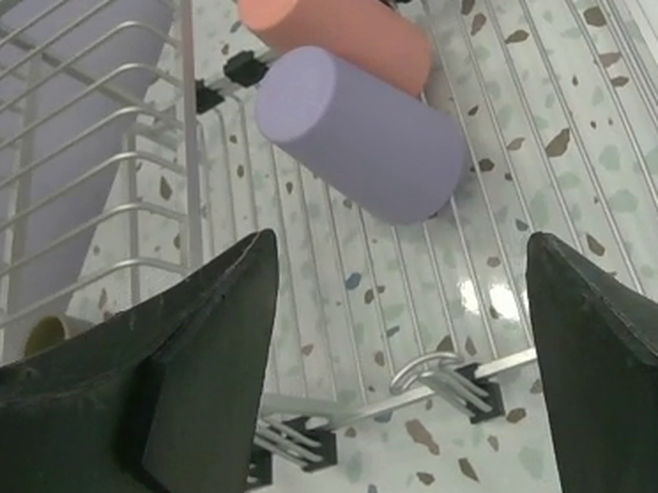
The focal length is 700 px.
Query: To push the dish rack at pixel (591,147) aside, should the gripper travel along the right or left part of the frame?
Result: Right
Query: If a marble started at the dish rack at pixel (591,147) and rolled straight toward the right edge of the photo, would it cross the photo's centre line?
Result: No
